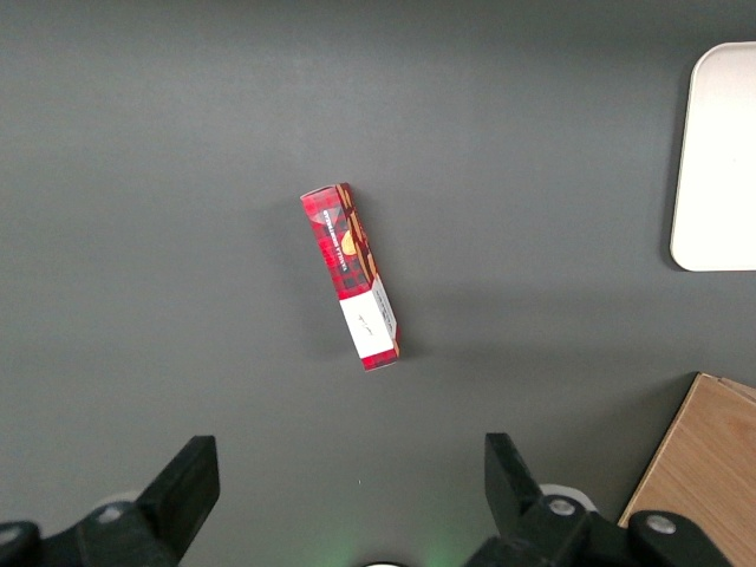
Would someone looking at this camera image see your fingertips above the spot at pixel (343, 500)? yes
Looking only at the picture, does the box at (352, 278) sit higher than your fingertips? yes
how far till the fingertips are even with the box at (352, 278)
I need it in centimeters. 35.1 centimeters
